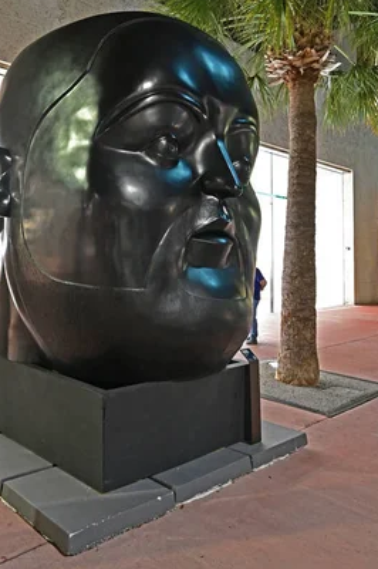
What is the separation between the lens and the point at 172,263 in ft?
9.43

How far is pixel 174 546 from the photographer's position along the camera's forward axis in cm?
260

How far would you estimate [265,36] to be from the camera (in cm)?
550

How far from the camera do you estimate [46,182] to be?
2.88 m

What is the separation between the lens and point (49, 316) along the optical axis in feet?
9.83

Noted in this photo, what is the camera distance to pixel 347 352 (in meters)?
8.21

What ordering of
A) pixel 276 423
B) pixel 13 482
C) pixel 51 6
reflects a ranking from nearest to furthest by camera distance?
pixel 13 482 → pixel 276 423 → pixel 51 6

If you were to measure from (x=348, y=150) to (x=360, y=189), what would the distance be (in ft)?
4.21

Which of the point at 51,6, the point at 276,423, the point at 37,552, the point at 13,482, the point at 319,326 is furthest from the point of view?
the point at 319,326

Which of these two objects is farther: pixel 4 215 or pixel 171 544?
pixel 4 215

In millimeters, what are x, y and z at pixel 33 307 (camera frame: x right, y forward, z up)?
(-923, 3067, -137)

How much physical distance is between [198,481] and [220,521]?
31 centimetres

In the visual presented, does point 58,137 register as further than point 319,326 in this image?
No

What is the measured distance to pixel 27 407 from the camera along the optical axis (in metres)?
3.37

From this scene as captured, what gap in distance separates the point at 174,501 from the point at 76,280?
1.30 metres

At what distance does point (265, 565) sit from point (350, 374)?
448 cm

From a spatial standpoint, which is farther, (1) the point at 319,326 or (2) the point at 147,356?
(1) the point at 319,326

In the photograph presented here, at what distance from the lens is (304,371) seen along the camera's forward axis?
5.98 metres

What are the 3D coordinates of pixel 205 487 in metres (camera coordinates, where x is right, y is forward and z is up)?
(0.09, 3.14, -1.15)

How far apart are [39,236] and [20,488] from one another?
4.50ft

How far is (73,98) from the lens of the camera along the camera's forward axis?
2.82 metres

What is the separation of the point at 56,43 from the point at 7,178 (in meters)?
0.88

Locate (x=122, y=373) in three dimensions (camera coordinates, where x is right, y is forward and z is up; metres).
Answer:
(-0.38, 3.01, -0.50)
